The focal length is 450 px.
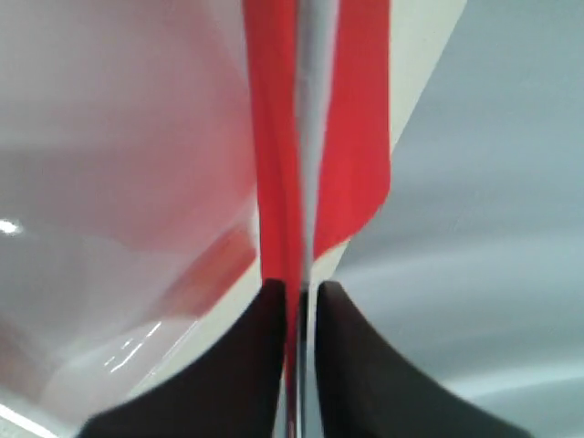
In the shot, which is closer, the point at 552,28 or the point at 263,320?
the point at 263,320

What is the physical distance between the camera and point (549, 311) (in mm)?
926

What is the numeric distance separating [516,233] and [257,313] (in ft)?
3.199

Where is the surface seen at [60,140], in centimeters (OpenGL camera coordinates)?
(-6.8, 1.8, -13.5)

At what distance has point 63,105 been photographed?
13.0cm

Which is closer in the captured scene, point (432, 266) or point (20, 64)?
point (20, 64)

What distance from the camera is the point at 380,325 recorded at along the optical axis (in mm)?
1060

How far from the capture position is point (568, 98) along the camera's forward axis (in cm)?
90.3

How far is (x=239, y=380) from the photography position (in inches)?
2.73

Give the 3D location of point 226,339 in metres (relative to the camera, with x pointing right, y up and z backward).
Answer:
(-0.012, -0.026, -0.085)

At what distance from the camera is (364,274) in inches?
41.86

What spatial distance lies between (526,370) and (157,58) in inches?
40.93

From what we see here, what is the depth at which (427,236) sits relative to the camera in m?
1.009

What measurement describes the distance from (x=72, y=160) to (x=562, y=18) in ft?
3.394

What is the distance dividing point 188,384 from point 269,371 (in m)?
0.017

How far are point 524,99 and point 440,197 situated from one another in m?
0.259

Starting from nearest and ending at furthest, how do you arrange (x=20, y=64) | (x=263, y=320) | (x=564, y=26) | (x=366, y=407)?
(x=366, y=407) → (x=263, y=320) → (x=20, y=64) → (x=564, y=26)

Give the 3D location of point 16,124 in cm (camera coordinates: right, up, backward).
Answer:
(-7.2, 2.0, -12.0)

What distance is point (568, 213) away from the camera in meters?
0.909

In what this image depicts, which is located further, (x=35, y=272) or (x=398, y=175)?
(x=398, y=175)

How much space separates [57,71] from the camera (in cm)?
12.4

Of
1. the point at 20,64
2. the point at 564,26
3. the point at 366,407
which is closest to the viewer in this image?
the point at 366,407

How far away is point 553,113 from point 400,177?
1.063ft
